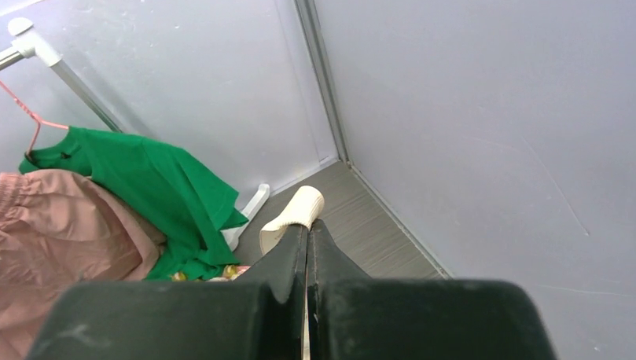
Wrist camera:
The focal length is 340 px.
the point at (73,30) range from camera	55.0 cm
point-to-point distance the point at (73,30)–the point at (137,209)	31.9 cm
the point at (137,209) camera range	63.1 cm
